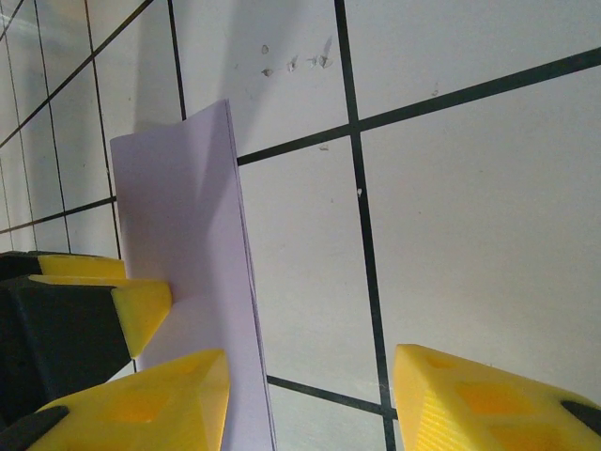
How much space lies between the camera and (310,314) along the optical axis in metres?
0.149

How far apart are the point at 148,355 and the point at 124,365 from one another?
83 mm

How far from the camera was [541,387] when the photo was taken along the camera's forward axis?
6.7 cm

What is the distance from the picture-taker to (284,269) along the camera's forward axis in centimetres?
15.6

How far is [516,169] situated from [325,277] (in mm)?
74

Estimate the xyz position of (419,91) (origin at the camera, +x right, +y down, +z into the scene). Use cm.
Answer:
(3.6, -4.2, 11.2)

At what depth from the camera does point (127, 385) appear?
0.072m

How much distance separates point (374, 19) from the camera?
0.390ft

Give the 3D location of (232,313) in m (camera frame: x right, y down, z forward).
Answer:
(-0.033, 0.041, 0.182)

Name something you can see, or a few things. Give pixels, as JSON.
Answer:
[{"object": "paper", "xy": [183, 216]}]

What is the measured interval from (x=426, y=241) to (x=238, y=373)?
0.119m

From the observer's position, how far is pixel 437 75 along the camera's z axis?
0.108 meters

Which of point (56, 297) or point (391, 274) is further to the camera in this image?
point (56, 297)

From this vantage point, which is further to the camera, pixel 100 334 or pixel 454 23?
pixel 100 334

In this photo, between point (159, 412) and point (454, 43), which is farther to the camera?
point (454, 43)

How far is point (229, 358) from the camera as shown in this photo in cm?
18.8

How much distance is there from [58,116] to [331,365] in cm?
30.9

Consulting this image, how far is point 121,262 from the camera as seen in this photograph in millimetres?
236
